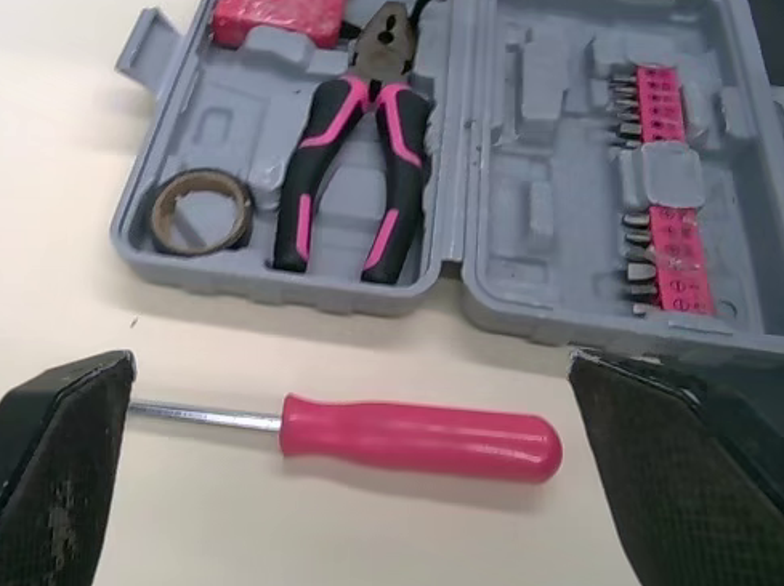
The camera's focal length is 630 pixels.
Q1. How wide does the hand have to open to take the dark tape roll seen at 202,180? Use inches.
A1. That'd be about 1.6 in.

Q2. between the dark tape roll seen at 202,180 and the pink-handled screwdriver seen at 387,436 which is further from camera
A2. My answer is the dark tape roll.

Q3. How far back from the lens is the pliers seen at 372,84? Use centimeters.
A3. About 27.0 cm.

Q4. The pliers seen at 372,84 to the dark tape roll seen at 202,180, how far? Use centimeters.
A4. About 8.7 cm.

